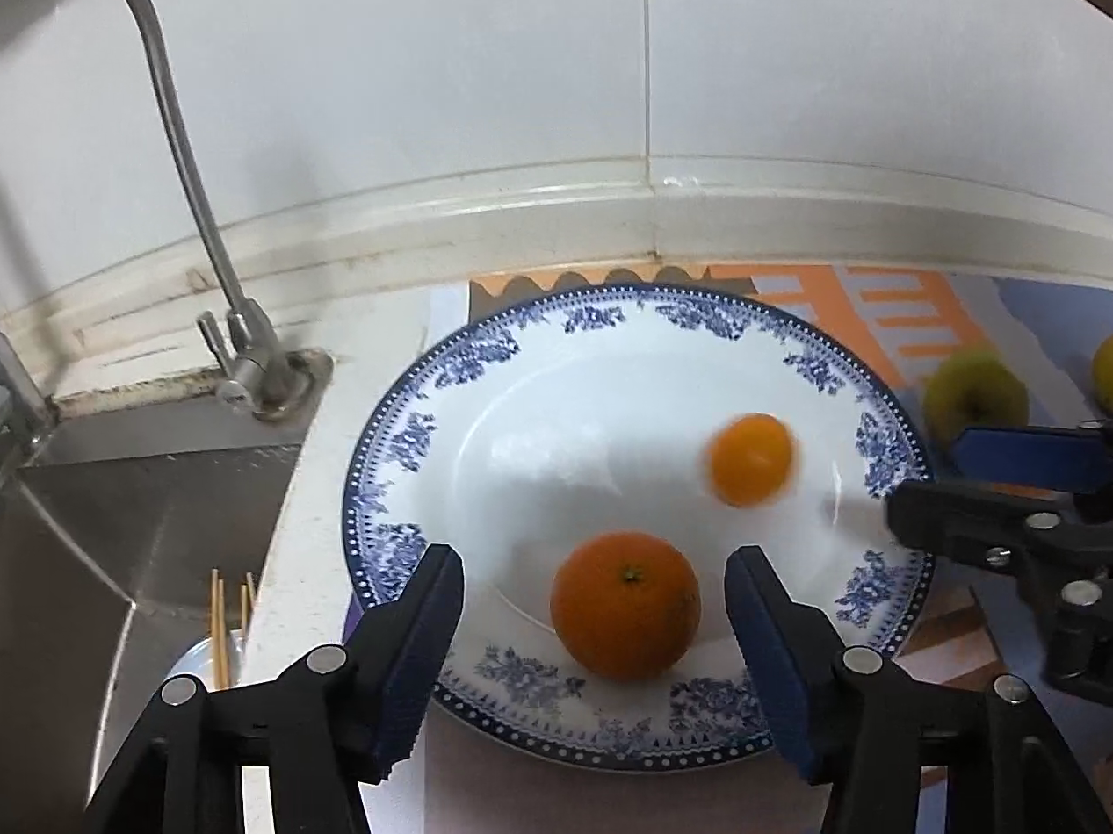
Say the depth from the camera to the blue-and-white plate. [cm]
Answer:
19.1
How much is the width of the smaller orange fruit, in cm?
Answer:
3.2
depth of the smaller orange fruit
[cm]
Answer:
17.4
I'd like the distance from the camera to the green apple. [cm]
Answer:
16.9
